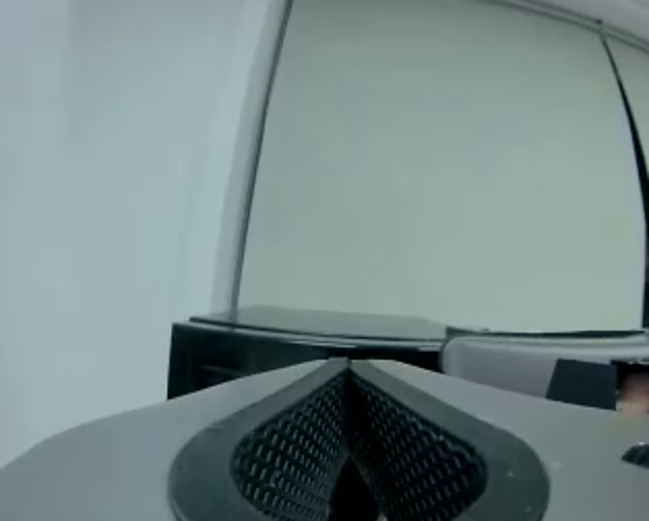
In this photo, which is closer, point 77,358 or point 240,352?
point 240,352

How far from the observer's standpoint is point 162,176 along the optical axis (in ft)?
3.19

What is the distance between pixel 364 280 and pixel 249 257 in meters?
0.41

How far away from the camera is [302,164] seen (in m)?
1.12

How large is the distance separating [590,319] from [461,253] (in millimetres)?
658

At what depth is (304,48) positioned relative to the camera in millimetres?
1166

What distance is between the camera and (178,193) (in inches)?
38.12

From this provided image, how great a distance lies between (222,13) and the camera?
1.02m

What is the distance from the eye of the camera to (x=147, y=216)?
0.96 metres

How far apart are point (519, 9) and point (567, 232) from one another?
49.49 inches

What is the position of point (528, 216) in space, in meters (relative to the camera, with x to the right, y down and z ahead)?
(0.813, -0.157, 1.096)

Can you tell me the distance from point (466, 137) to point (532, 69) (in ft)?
1.95

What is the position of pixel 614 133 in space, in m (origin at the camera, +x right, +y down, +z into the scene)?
(1.463, -0.585, 1.117)

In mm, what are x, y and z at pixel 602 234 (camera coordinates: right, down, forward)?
(1217, -71, 1086)

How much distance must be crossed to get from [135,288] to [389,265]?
0.86 metres

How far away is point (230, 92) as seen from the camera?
97.8cm

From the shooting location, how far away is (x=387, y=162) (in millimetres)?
1120

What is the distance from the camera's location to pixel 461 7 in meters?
1.18

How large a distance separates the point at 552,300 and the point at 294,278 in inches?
39.62

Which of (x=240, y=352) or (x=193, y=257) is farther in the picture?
(x=193, y=257)
